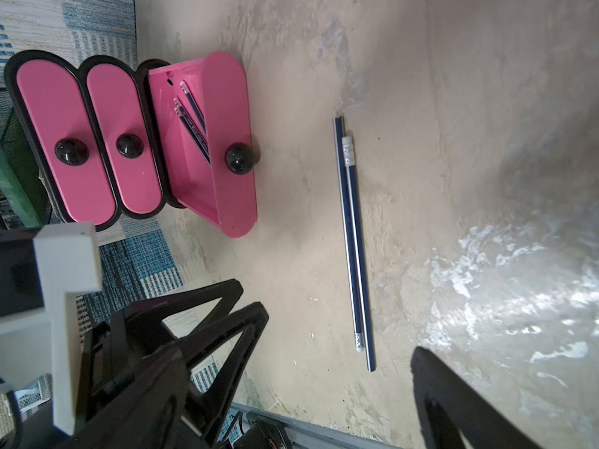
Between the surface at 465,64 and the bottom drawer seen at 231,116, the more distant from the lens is the bottom drawer seen at 231,116.
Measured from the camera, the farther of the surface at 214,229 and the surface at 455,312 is the surface at 214,229.
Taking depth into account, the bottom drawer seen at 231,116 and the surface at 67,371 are 8.7 inches apart.
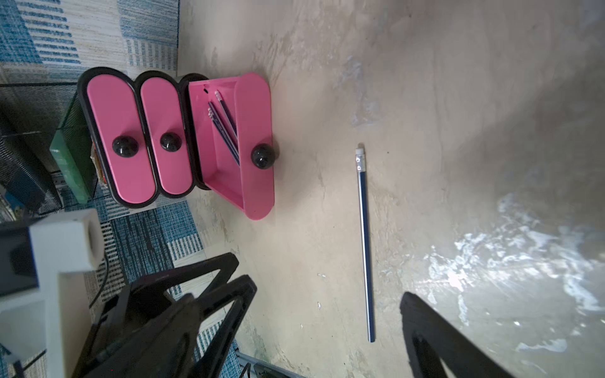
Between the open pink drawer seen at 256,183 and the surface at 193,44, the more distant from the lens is the surface at 193,44.
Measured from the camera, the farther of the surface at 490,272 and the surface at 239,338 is the surface at 239,338.
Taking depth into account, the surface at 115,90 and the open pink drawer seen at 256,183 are 9.1 inches apart.
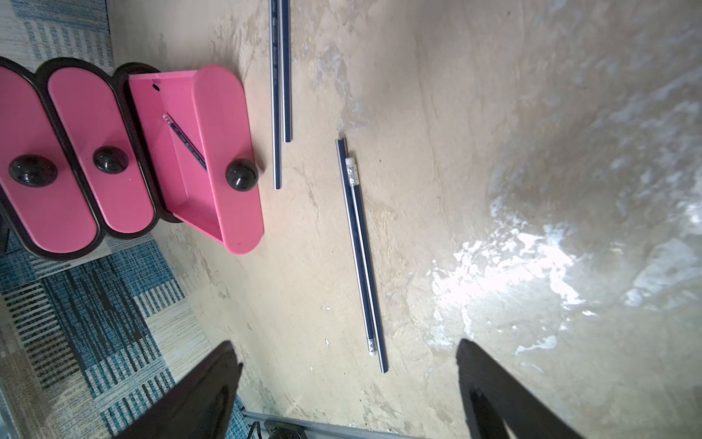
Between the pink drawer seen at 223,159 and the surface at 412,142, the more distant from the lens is the pink drawer seen at 223,159.
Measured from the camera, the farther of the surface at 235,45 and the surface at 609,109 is the surface at 235,45.
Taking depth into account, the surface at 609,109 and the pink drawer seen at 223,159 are 10.5 inches apart.
